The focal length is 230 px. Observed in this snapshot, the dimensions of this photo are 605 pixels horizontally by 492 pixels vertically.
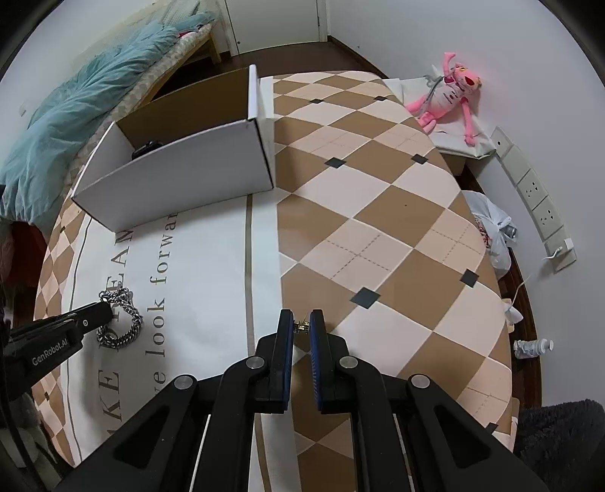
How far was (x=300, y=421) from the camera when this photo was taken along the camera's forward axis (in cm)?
11.7

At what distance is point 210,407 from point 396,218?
0.166m

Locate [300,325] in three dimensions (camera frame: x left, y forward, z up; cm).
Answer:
(0.0, 13.2, -4.0)

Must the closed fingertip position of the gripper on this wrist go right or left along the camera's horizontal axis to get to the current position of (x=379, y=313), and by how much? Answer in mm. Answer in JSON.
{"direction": "right", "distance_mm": 49}

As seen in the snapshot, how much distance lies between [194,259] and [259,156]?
0.297 feet

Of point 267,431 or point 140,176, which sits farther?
point 140,176

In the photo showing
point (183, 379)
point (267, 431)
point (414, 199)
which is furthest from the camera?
point (414, 199)

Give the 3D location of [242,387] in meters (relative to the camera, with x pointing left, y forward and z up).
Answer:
(0.019, 0.065, -0.042)

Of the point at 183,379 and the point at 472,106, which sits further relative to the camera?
the point at 472,106

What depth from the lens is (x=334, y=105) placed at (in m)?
0.236

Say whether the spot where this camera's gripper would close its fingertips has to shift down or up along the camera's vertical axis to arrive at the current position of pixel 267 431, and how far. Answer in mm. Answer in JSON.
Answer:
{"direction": "down", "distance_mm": 71}

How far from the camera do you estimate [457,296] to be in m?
0.136

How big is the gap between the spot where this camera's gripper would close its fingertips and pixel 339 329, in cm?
2.6

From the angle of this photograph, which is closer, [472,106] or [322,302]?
[322,302]

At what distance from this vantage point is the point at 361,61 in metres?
1.147

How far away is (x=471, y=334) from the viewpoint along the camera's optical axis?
0.124 m

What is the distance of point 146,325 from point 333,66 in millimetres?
1762

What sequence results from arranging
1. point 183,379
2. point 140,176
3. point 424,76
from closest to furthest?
point 183,379
point 140,176
point 424,76

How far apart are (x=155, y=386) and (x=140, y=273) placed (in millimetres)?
95

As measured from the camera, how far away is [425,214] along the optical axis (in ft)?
0.540

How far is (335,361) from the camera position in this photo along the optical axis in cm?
8.2

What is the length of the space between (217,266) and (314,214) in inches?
3.19

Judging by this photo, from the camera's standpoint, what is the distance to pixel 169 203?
17.3 cm

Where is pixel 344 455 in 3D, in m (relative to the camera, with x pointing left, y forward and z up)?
(-0.027, 0.104, -0.123)

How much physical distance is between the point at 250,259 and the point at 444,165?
0.660ft

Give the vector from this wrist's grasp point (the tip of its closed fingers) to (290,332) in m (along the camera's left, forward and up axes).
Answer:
(0.006, -0.029, 0.003)

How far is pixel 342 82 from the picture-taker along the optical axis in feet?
0.867
